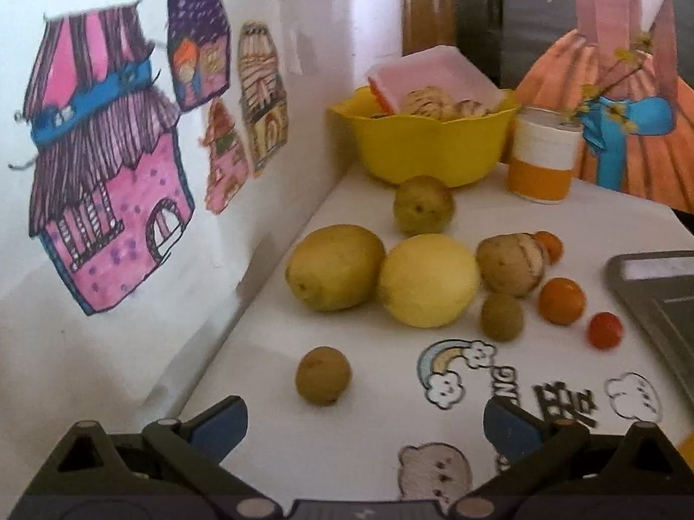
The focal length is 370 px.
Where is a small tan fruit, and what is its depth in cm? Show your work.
Position in the image: (324, 369)
Opposite edges: (305, 399), (340, 352)
Size in the image = sqrt((340 - 305)**2 + (399 - 352)**2) = 59 px
Actual size ~ 2.9 cm
Depth = focal length * actual size / size in the image = 370 * 2.9 / 59 = 18.2 cm
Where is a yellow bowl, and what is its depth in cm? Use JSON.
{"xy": [400, 147], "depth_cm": 34.5}
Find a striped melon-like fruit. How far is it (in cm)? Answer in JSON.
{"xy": [512, 263], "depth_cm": 22.5}
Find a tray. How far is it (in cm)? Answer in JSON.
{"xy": [679, 294], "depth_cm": 24.3}
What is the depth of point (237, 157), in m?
0.185
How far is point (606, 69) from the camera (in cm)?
51.0
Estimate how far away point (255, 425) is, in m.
0.172
